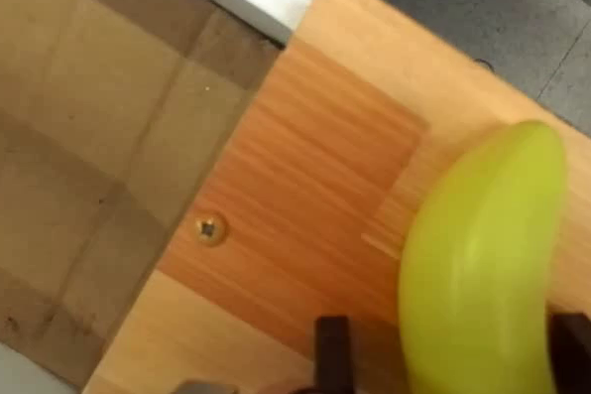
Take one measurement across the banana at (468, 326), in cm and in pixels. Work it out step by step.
True size ≈ 3.3 cm
Endpoints: (399, 332), (546, 320)
Size in pixels = sqrt((546 - 399)^2 + (332 - 320)^2) = 147 px
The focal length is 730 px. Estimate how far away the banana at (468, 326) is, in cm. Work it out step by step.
Depth = focal length * true size / size in pixels = 730 * 3.3 / 147 = 16.4 cm
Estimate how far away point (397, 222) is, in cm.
18.5
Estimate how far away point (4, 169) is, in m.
0.276
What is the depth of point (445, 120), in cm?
18.2
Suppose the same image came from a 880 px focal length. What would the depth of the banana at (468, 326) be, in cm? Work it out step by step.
Depth = focal length * true size / size in pixels = 880 * 3.3 / 147 = 19.8 cm
